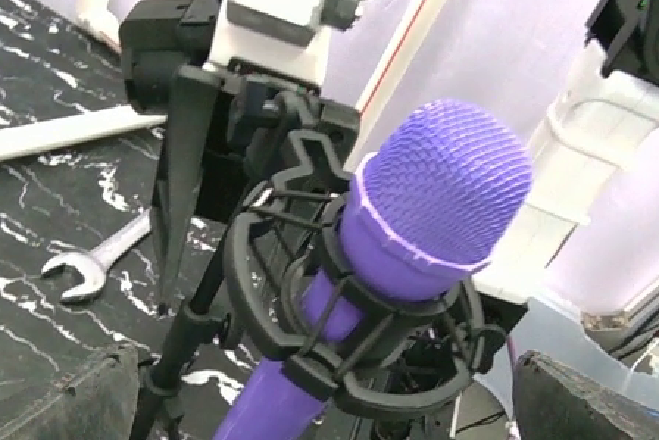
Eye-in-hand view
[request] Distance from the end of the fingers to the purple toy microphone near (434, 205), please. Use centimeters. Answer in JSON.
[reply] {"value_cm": 5.3}
